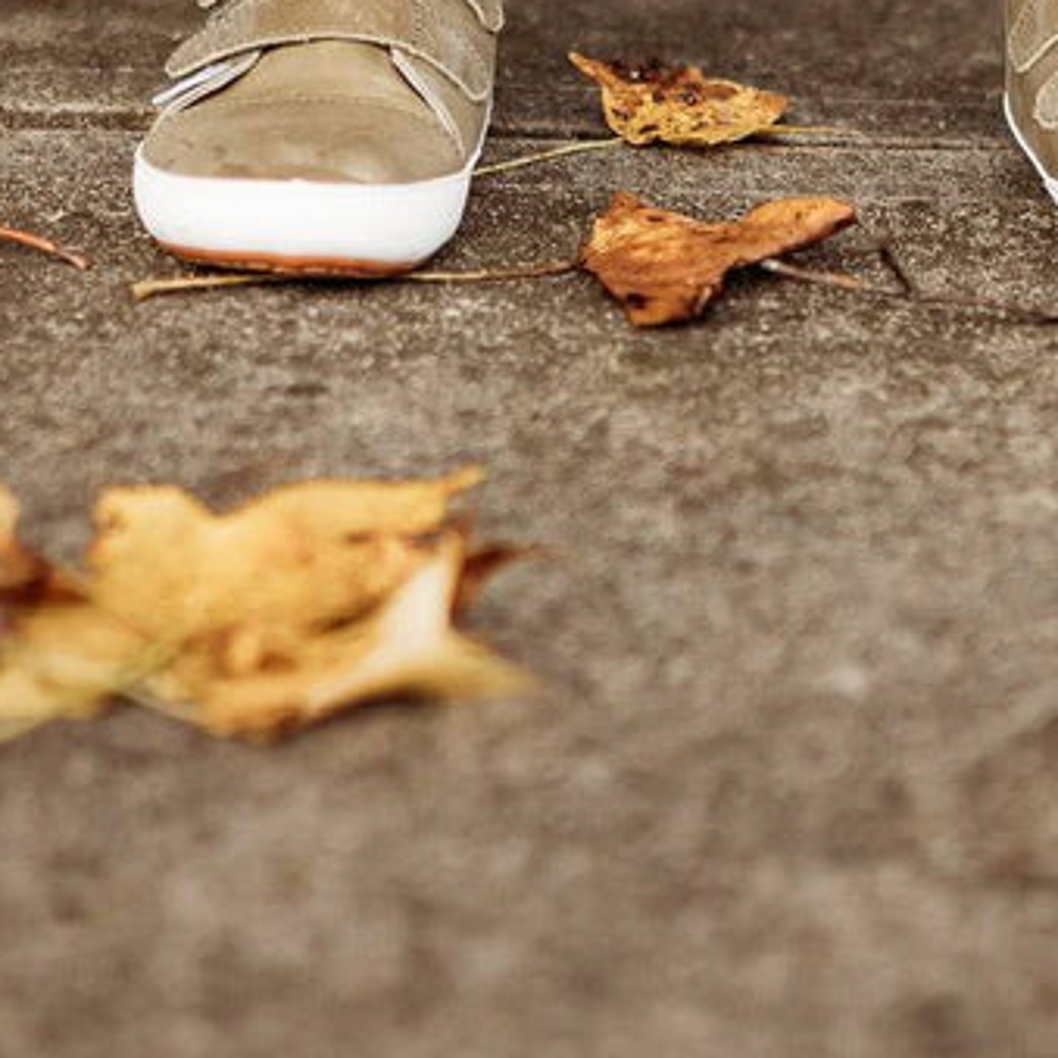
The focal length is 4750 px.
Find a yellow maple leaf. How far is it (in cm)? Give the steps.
Pixel: (260, 553)
Opposite edges: (85, 578), (450, 525)
Span in pixels = sqrt((450 - 85)**2 + (578 - 525)**2) = 369 px
Physical span ~ 6.8 cm
Distance from the camera = focal length * physical span / span in pixels = 4750 * 6.8 / 369 = 87.5 cm
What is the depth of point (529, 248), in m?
1.044
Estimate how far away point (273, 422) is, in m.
0.944
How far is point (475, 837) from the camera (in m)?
0.808
